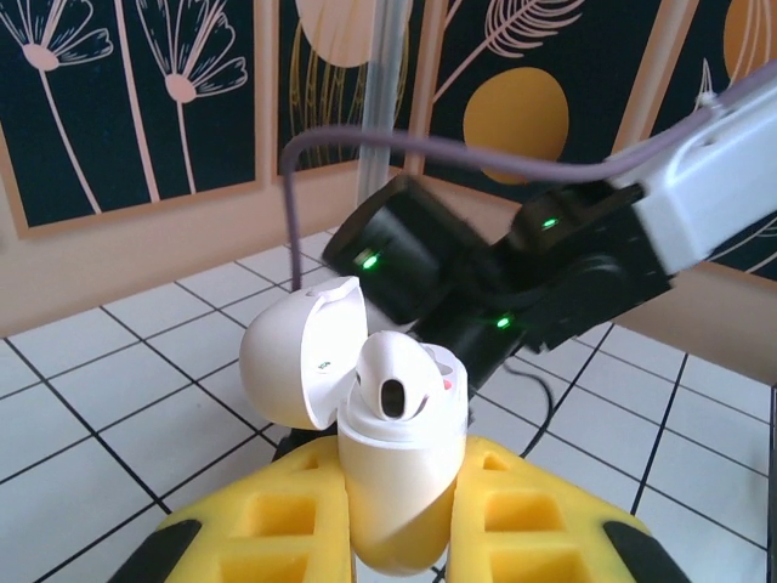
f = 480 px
The real-world width of the seated white earbud at (395, 388) is close to 1.2 cm.
The photo places the white charging case at (402, 480) at a depth of 7.2 cm.
The lid at (298, 364) sits 7.1 cm from the camera.
